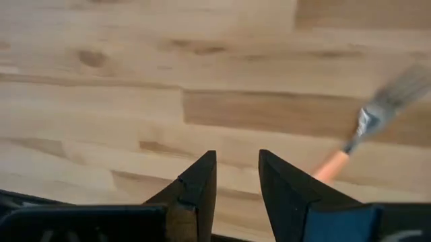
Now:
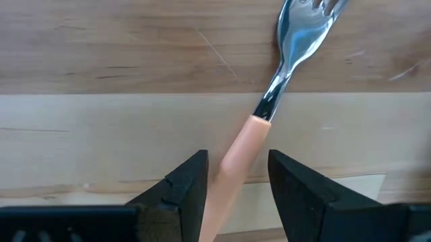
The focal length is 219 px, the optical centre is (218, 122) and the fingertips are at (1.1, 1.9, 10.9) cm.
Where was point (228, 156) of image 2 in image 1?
[323, 168]
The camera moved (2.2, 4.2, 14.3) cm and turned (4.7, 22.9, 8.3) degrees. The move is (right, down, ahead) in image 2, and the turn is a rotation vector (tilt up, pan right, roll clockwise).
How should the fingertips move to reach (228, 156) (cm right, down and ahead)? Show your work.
Match in image 1: (323, 168)
Lens distortion: small
Corrected for the turn = (323, 168) rotated by (-4.7, -22.9, -8.3) degrees = (236, 173)
Shift in y = 173 - 156 = 17 px
Pixels from centre = 173 - 122 = 51 px
Depth = (focal length · move down - pixels from centre · move ahead) / shift = (219 · 4.2 - 51 · 14.3) / 17 = (919.8 - 729.3) / 17 = 190.5 / 17 = 11.2 cm
Right of the camera = (x - centre x) · depth / focal length = (228 - 218) · 11.2 / 219 = 0.5 cm
Down from the camera = (y - centre y) · depth / focal length = (156 - 122) · 11.2 / 219 = 1.7 cm
Offset = (right, down, depth) - fingertips = (0.5, 1.7, 11.2) - (1.1, 1.9, 10.9) = (-0.6, -0.2, 0.3) cm
If I closed now, would that point be between the fingertips? yes
